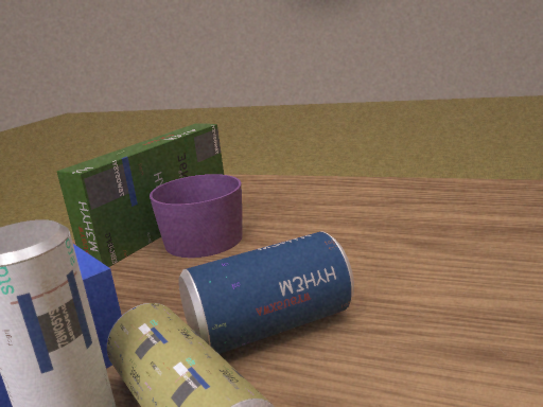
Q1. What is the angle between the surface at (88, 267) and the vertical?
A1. 90°

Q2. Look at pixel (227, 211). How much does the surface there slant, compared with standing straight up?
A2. 5°

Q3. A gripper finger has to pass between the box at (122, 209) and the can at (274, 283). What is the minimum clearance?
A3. 16.2 centimeters

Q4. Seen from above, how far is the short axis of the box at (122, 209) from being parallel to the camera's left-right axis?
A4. 33°

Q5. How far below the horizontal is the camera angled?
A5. 20°

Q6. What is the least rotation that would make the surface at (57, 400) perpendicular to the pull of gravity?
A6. 90°

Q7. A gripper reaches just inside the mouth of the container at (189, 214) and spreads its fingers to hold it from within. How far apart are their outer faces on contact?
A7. 9.6 centimeters

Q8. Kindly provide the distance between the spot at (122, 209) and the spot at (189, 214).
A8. 8.2 centimeters

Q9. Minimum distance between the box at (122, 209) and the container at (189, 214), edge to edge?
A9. 0.5 centimeters

